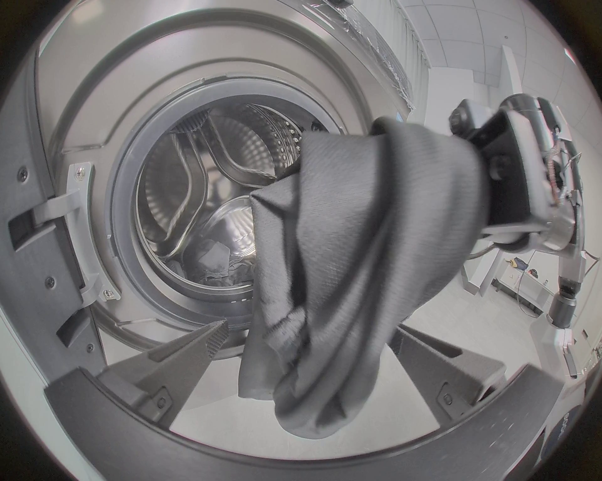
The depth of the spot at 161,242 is 13.5 inches.
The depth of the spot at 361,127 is 8.2 inches.
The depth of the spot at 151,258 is 6.3 inches.
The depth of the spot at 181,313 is 6.1 inches.
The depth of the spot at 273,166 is 18.7 inches.
